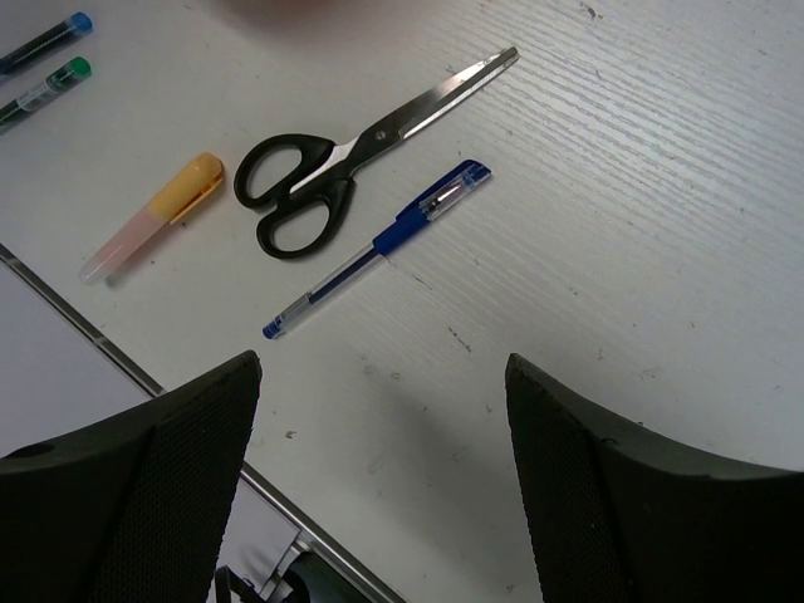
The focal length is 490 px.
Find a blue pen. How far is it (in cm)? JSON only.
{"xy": [465, 179], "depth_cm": 22.7}
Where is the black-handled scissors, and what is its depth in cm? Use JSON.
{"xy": [322, 179], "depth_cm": 25.1}
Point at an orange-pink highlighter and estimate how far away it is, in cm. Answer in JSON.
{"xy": [199, 179], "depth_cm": 26.4}
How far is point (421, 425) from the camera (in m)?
0.255
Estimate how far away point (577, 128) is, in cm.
21.2
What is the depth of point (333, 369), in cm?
26.9
